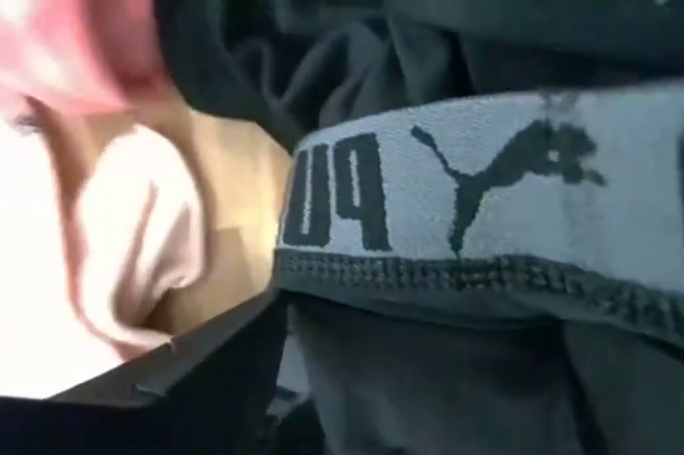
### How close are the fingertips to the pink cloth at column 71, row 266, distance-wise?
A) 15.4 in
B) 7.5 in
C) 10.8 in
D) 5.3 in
D) 5.3 in

